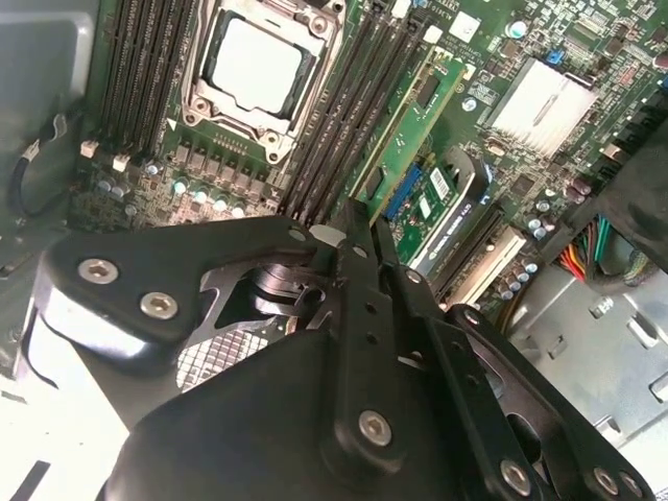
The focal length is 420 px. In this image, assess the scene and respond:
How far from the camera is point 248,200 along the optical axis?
284mm

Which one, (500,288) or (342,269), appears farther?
(500,288)

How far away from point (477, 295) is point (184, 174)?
0.728ft

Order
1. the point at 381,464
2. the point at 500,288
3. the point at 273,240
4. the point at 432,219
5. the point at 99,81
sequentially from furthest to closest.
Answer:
the point at 500,288 > the point at 99,81 > the point at 432,219 > the point at 273,240 > the point at 381,464

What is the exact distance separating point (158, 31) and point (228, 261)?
19.8cm

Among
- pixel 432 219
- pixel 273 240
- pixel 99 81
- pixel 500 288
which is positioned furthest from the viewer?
pixel 500 288

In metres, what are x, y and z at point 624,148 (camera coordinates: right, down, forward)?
(0.177, -0.060, 0.248)

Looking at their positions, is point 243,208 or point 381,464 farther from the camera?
point 243,208

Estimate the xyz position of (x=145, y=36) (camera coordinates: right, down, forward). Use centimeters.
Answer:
(-10.6, -12.0, 23.2)

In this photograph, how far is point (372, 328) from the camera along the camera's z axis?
0.088 m

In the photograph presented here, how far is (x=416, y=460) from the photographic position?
7.0 cm

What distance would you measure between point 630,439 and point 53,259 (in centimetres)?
25.1

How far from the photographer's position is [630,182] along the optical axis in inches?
8.88

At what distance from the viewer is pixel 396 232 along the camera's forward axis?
255mm

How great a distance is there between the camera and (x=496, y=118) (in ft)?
0.779

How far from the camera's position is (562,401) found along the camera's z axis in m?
0.100

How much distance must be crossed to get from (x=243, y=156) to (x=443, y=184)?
0.128m

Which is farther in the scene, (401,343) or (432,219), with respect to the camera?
(432,219)

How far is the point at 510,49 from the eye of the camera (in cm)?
22.6

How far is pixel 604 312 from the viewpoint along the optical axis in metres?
0.241

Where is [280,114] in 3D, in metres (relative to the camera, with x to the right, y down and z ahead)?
(-0.031, -0.080, 0.248)

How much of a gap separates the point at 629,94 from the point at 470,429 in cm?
25.3

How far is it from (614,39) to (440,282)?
0.178 m
